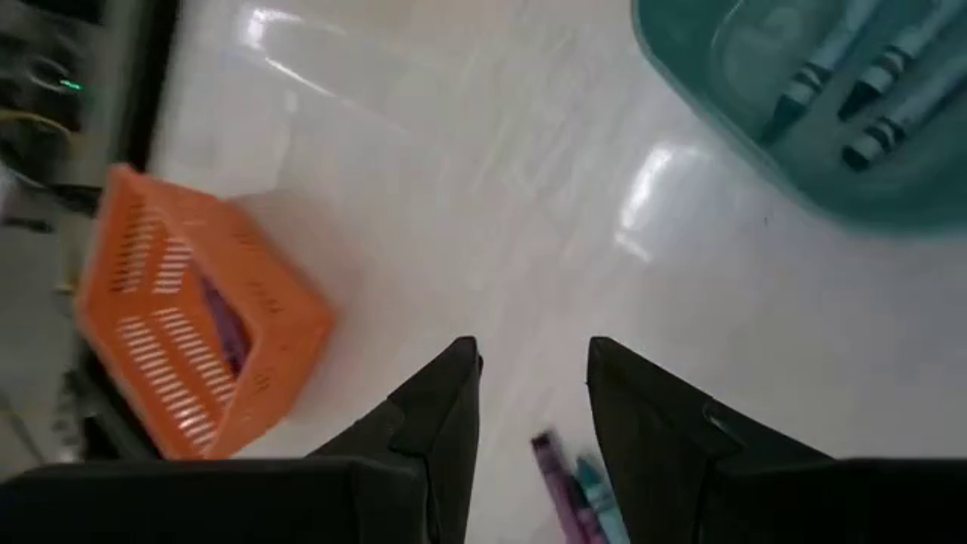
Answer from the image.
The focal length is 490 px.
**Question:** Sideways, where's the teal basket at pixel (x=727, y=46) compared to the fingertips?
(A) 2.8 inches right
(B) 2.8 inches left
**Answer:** (A)

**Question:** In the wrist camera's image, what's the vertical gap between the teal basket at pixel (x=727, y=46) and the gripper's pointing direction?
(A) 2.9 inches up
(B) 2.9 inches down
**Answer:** (A)

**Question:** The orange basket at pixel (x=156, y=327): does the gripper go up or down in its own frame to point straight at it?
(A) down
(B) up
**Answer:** (A)

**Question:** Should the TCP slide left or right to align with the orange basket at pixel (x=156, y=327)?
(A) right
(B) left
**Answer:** (B)

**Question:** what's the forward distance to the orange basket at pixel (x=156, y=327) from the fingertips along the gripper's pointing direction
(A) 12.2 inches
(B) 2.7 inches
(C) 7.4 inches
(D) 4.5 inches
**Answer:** (C)

